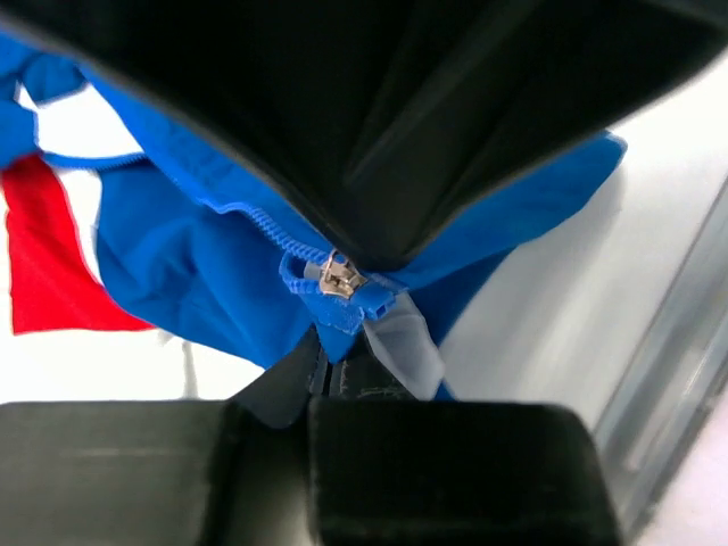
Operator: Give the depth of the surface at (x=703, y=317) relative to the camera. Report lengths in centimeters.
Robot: 23.9 centimeters, roughly.
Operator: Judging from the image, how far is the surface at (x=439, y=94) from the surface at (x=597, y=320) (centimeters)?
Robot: ~23.3 centimeters
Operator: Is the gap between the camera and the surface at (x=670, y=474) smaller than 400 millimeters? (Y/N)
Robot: Y.
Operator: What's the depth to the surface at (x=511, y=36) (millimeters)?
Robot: 54 millimeters.
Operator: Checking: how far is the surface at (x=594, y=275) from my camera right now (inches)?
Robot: I'd estimate 9.9 inches.
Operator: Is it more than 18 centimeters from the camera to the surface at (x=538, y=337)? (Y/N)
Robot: Y.
